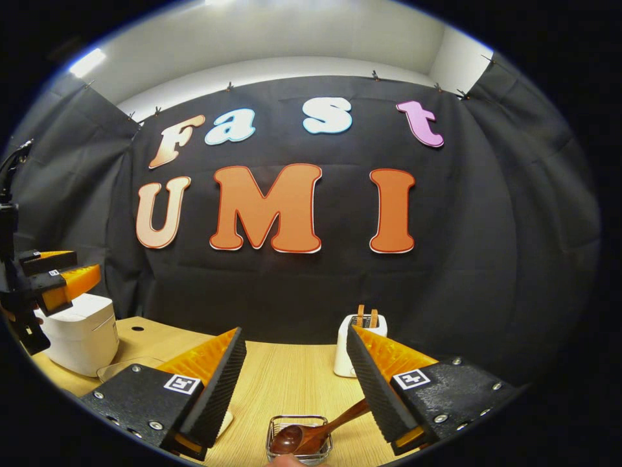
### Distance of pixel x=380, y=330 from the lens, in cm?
about 41.4 cm

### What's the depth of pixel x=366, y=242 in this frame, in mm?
about 623 mm

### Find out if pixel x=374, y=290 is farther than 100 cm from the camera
no

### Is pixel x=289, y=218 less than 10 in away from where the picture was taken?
no

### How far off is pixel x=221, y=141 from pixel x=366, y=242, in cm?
about 67.8 cm

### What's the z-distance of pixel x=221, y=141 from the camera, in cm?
about 67.5 cm

